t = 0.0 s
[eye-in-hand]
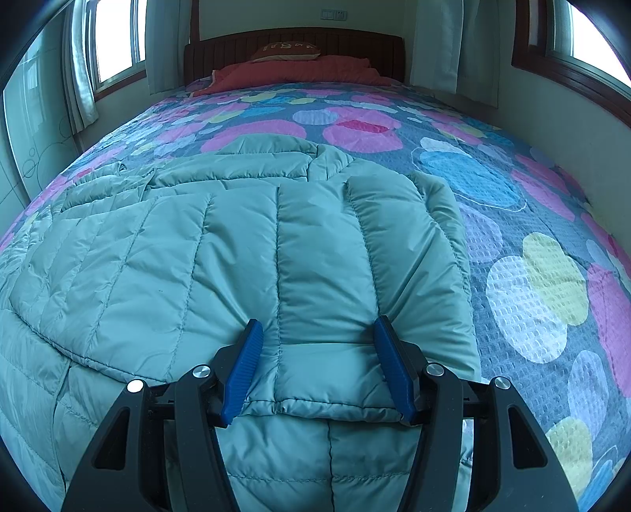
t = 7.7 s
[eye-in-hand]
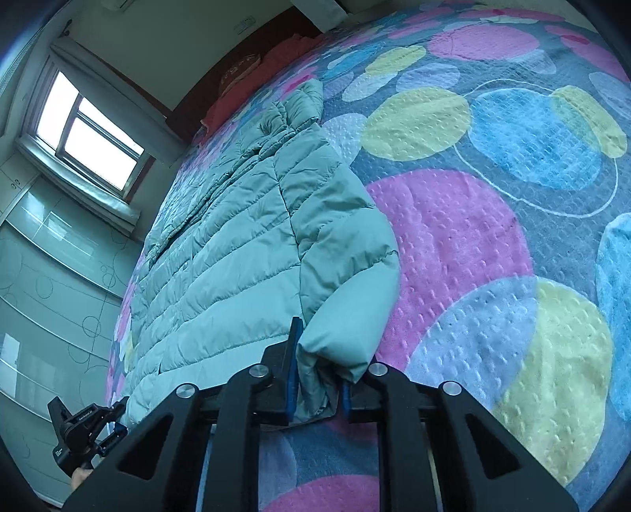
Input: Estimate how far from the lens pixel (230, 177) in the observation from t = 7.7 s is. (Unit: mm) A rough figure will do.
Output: 307
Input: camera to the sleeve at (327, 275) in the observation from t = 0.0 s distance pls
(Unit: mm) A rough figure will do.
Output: 124
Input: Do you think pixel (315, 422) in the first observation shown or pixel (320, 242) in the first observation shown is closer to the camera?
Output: pixel (315, 422) in the first observation shown
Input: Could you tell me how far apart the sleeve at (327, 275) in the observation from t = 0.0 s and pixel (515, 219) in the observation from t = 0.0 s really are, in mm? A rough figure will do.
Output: 216
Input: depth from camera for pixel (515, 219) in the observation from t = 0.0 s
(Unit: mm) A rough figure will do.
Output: 188
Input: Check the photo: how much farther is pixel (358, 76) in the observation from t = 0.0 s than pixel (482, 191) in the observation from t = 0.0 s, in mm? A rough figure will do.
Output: 675
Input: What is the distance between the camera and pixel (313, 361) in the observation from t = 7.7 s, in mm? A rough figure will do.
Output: 84
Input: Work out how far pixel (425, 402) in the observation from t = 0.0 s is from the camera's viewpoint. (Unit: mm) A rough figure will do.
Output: 62
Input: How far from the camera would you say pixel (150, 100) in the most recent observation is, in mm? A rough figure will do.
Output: 1257
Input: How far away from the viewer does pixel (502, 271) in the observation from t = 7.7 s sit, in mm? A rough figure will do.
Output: 88
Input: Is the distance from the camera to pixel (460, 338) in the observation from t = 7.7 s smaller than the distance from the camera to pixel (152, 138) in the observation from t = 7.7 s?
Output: yes
